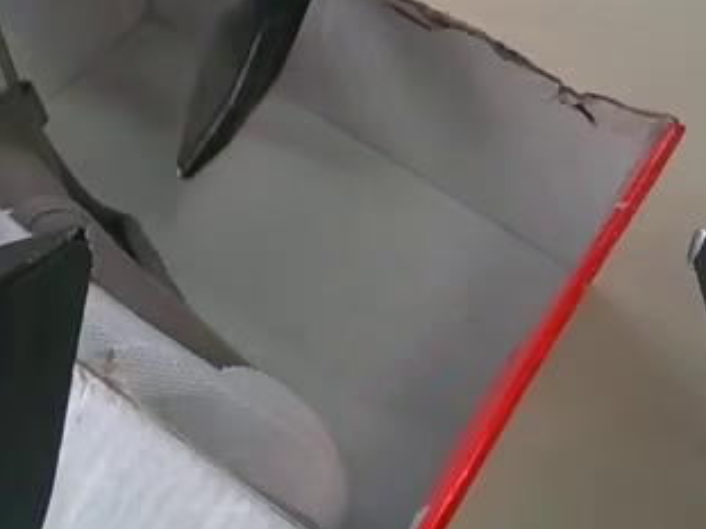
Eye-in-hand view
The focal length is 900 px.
Prompt: So how far is pixel x=607, y=107 from pixel x=323, y=230 (inches)? No need to be exact.
Response: About 4 in.

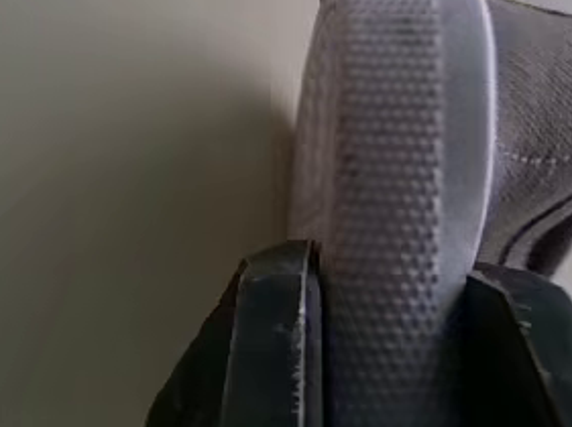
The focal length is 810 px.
Prompt: So how far is pixel x=70, y=11 from pixel x=467, y=210 (inches)? No need to be exact.
Response: About 2 in.

